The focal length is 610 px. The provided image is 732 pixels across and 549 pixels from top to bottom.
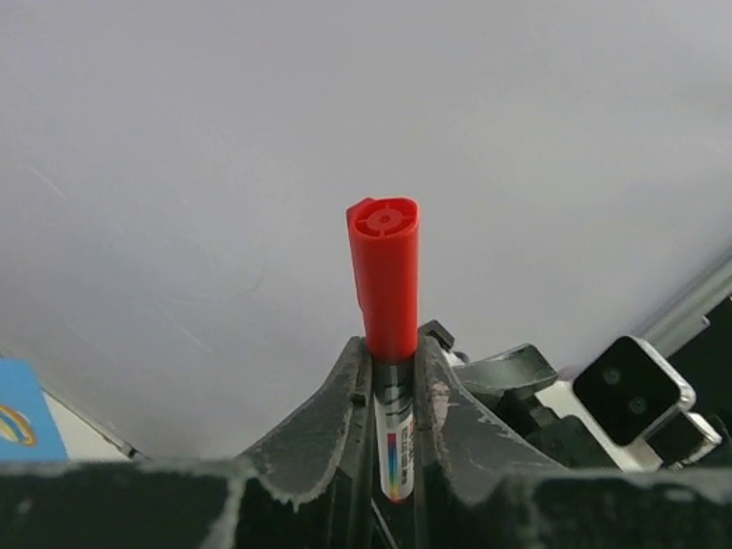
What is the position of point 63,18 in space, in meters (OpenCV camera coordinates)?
(-0.328, -0.278, 0.673)

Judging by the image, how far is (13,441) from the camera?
0.617m

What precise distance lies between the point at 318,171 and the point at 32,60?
334 millimetres

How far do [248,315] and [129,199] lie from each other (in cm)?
19.6

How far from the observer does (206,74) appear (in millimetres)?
687

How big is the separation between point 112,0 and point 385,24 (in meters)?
0.297

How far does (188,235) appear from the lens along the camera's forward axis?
0.738 metres

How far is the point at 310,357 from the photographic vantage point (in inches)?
30.74

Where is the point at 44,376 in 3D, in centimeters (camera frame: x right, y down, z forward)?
(-40.7, 12.9, 78.8)

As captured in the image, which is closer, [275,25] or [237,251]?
[275,25]

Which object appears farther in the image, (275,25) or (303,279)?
(303,279)

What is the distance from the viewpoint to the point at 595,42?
0.670 metres

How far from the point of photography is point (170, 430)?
0.810 metres

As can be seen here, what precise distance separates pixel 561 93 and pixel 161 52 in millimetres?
454

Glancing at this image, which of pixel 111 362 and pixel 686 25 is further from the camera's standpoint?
pixel 111 362

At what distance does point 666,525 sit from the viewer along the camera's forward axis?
0.100 feet

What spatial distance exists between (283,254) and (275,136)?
0.140 m

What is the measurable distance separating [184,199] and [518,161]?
398 mm

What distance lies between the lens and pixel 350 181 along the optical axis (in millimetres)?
718

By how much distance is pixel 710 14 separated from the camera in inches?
26.00

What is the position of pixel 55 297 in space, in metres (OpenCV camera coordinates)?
(-0.379, 0.028, 0.759)
